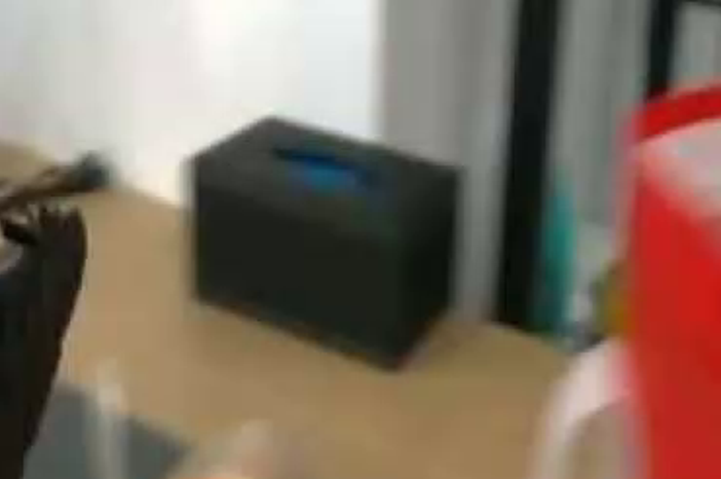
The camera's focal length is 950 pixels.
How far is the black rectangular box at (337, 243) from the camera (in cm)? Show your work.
Actual size ≈ 21.5 cm
Opposite edges: (194, 201), (450, 276)
Size in the image = √((450 - 194)² + (276 - 201)²) = 267 px
Depth = focal length · actual size / size in the image = 950 · 21.5 / 267 = 76.5 cm
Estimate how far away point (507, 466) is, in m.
0.658
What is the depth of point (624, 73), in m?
1.392
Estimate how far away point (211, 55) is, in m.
0.913
